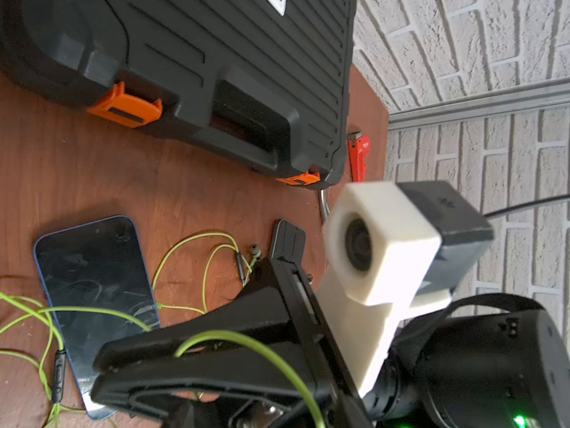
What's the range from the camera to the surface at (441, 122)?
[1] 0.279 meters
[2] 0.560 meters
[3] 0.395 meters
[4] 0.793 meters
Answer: [4]
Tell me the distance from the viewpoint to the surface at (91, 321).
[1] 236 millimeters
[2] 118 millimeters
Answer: [1]
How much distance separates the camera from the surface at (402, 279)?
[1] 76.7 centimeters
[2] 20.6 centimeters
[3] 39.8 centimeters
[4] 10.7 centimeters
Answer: [4]
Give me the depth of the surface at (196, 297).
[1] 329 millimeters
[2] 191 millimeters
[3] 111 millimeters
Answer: [1]
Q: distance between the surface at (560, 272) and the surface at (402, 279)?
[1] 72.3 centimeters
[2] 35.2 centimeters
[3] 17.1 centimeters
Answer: [1]
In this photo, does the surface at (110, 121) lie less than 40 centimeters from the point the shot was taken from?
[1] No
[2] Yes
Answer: [2]
